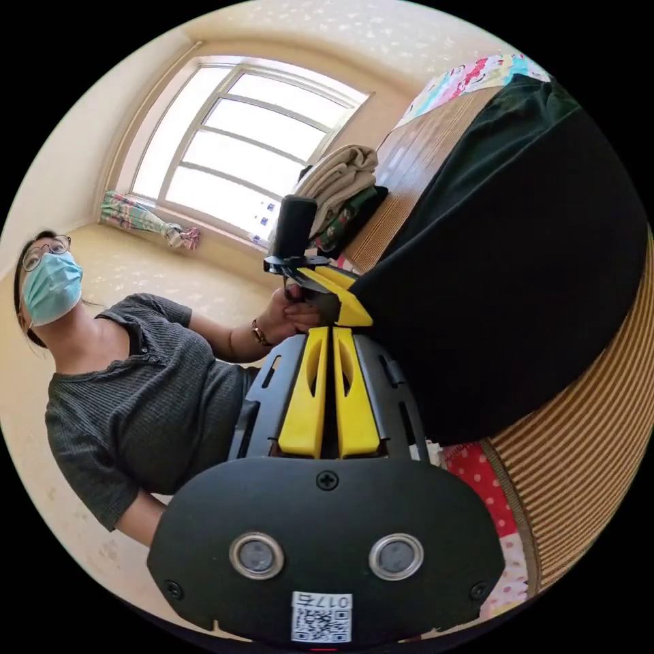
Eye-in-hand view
Input: Judging by depth only, is the surface at (474, 458) nearer to the viewer than the surface at (404, 193)?
Output: yep
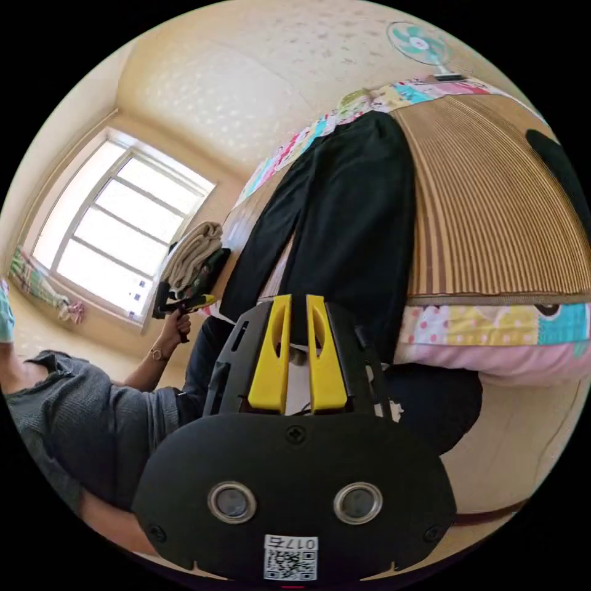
Input: Judging by depth only, is the surface at (370, 324) nearer to the viewer than the surface at (435, 310)?
Output: nope
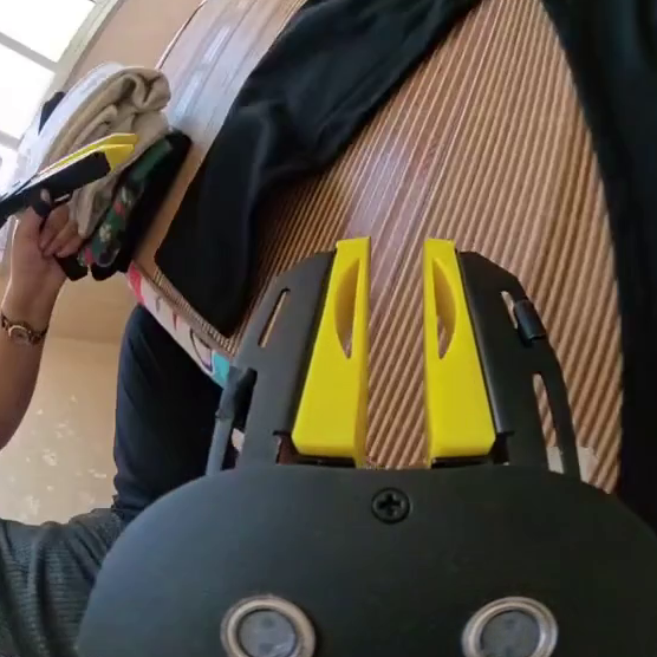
Input: Judging by depth only, is the surface at (333, 102) nearer to the viewer than the surface at (618, 473)?
Output: nope
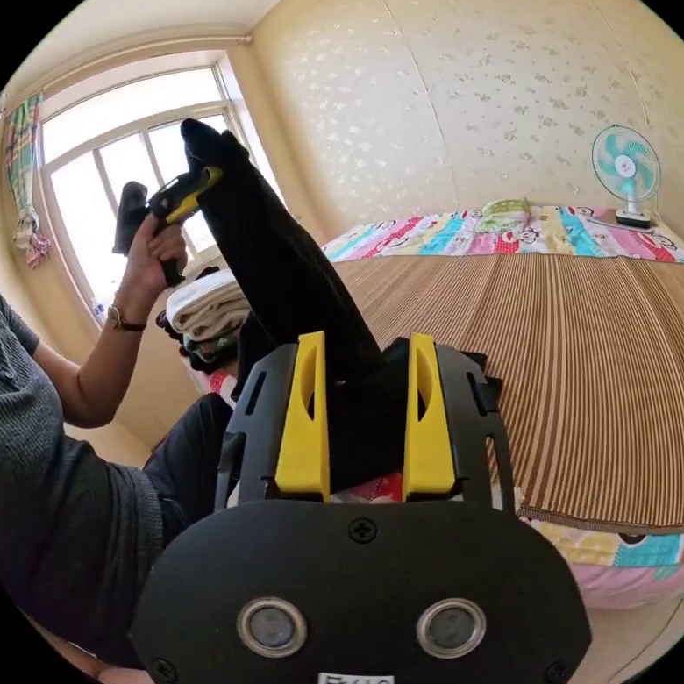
Input: Judging by depth only, is the surface at (485, 212) nearer to the viewer than the surface at (372, 180)?
Output: yep
